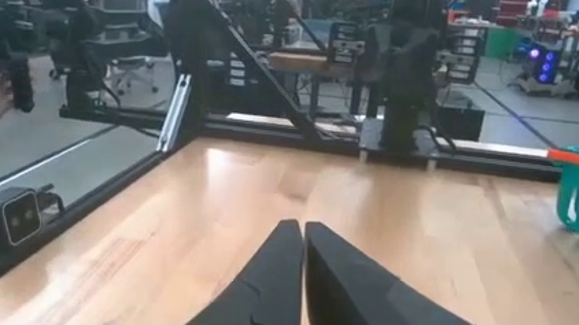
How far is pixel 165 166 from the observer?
0.664 metres

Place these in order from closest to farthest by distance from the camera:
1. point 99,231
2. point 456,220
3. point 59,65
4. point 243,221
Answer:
point 99,231, point 243,221, point 456,220, point 59,65

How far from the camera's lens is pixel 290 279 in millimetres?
75

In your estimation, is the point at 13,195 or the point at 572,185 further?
the point at 572,185

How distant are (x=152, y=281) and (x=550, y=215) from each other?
51.0 cm

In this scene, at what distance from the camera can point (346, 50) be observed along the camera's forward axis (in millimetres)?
604

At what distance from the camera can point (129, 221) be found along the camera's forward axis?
19.33 inches

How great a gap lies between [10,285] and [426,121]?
0.638 meters

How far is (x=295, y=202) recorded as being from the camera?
57.7 cm

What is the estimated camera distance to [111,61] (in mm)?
908

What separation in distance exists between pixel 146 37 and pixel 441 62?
2.481 ft

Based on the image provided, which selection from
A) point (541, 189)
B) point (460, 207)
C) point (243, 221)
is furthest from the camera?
point (541, 189)

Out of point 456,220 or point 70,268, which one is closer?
point 70,268

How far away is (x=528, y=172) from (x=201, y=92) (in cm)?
55.9

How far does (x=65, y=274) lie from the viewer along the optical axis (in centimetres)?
38.5

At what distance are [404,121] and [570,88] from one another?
16.765ft

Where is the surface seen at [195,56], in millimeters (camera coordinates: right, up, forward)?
(-165, 184, 775)

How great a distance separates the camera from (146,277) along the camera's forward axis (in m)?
0.395

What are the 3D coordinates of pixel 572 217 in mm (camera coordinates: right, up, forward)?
(334, -65, 550)

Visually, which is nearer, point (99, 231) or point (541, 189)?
point (99, 231)

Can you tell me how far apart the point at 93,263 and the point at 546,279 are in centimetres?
43.9

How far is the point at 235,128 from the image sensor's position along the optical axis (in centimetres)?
81.9

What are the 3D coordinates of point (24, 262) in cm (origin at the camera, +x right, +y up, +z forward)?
(-24.9, -9.4, 39.7)
